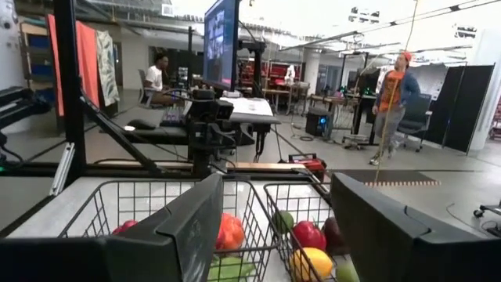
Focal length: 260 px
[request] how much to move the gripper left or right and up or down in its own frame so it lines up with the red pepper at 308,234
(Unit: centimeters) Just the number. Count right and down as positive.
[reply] (9.2, 27.9)
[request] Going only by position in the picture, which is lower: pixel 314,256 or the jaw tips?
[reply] pixel 314,256
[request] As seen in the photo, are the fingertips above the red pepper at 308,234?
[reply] yes
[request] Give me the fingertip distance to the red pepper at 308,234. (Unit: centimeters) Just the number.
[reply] 41.7
